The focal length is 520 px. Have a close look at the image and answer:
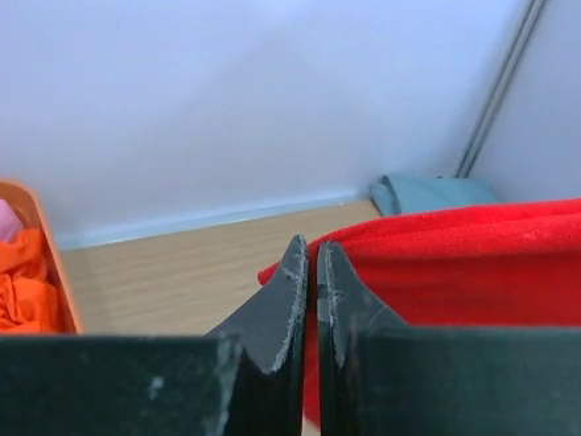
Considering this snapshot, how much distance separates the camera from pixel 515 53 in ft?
3.48

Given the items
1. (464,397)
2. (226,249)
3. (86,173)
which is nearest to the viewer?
(464,397)

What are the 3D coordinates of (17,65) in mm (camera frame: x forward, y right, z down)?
(713, -369, -207)

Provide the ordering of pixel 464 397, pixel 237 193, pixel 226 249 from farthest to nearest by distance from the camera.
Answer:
pixel 237 193 > pixel 226 249 > pixel 464 397

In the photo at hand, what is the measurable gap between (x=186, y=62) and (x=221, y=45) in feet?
0.20

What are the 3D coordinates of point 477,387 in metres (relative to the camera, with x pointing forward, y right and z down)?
(0.032, 0.012, 0.011)

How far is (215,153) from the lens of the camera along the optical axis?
0.94 m

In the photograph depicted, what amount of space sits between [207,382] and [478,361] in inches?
0.67

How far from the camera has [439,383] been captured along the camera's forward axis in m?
0.03

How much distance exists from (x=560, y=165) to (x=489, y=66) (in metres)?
0.26

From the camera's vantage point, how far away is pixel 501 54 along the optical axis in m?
1.07

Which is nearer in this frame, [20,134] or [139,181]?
[20,134]

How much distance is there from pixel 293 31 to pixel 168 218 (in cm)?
41.9

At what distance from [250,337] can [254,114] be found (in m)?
0.87

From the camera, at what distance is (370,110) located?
3.365 ft

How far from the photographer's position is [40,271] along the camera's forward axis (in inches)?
26.49

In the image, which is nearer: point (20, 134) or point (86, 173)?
point (20, 134)

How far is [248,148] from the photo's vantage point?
0.96 meters

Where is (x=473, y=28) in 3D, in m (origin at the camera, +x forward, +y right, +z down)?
(0.988, 0.366, -0.379)

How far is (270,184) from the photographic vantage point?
1.04 meters

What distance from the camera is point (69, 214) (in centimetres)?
90.5

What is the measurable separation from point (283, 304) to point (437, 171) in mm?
1217
